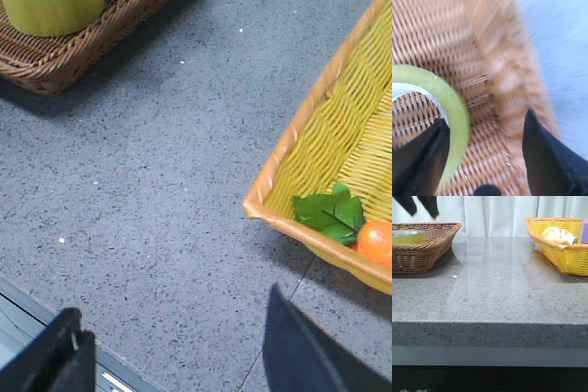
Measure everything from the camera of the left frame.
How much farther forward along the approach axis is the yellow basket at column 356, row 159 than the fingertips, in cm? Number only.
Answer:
29.4
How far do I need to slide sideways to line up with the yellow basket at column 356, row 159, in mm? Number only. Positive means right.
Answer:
159
